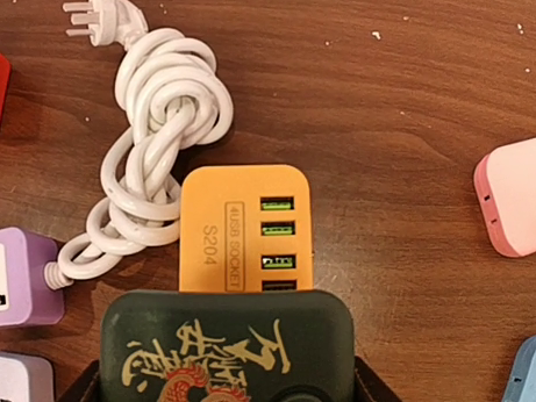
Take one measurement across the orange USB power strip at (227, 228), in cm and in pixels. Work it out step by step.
Real span ≈ 4.8 cm
Edge pixels: (180, 228), (312, 228)
Span in pixels = 312 − 180 = 132 px
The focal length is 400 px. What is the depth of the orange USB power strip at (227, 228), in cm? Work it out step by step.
Depth = focal length × real span ÷ span in pixels = 400 × 4.8 ÷ 132 = 14.5 cm
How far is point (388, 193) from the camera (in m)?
0.186
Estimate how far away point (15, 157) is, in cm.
22.8
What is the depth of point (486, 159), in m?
0.169
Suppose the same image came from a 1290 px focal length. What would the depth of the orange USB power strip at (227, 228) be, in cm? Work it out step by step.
Depth = focal length × real span ÷ span in pixels = 1290 × 4.8 ÷ 132 = 46.9 cm
